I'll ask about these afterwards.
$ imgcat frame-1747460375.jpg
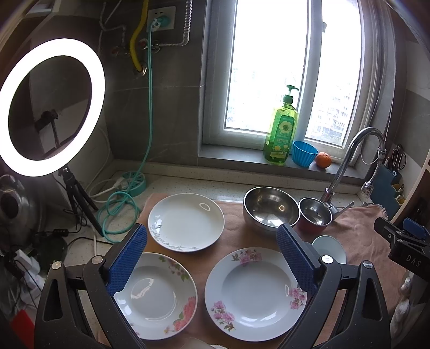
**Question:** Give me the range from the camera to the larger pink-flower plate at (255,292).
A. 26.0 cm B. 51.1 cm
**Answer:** A

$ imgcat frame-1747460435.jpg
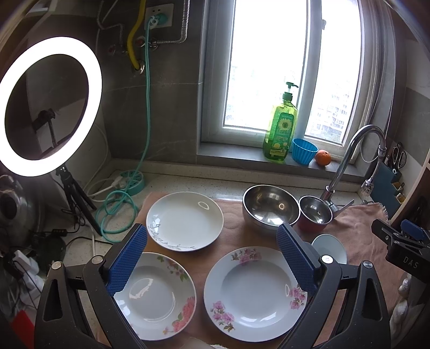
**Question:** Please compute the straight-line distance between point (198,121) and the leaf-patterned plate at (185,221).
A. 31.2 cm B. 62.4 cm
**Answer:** A

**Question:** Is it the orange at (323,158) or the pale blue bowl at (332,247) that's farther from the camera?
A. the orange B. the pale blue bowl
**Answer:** A

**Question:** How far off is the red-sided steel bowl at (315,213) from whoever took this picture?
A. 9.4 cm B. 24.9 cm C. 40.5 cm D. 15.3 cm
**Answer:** C

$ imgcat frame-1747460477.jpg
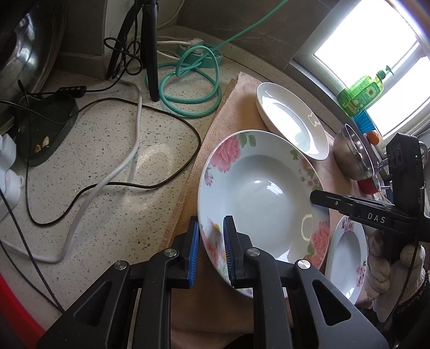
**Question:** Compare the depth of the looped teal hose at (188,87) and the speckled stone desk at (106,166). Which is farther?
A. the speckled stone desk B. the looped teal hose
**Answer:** B

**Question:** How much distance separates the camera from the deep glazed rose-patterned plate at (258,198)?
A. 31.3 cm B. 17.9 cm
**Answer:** B

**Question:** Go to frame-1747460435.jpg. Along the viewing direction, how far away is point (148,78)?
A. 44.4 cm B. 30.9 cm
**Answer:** B

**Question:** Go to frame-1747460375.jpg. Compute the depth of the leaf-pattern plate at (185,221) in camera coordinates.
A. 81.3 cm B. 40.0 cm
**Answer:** B

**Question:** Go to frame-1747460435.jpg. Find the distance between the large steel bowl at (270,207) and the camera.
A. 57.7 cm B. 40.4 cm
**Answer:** B

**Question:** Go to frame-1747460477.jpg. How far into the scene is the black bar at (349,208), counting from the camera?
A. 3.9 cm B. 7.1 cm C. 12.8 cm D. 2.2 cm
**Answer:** C

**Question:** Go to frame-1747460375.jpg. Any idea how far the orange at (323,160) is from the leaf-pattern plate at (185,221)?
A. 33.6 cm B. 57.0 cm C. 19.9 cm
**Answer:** B

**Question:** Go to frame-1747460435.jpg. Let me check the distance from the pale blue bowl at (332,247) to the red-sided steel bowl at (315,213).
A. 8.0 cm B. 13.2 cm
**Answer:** B

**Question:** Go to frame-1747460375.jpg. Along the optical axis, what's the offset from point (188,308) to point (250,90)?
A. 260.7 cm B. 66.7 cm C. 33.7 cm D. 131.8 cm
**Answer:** C

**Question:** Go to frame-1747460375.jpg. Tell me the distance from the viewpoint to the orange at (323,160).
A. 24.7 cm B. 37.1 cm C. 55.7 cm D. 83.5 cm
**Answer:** C

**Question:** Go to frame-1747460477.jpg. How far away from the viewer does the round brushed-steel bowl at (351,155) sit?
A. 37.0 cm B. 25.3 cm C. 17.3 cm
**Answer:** B

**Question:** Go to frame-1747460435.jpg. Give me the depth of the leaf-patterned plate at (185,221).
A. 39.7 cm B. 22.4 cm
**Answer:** A

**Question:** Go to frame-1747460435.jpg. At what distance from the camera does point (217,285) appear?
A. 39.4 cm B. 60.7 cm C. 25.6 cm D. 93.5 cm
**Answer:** C

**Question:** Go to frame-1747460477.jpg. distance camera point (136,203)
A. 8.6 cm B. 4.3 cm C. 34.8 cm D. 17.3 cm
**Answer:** D

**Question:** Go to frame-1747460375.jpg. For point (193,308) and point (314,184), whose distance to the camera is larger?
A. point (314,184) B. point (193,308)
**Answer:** A

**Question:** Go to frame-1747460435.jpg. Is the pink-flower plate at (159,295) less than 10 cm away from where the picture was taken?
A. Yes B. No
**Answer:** B

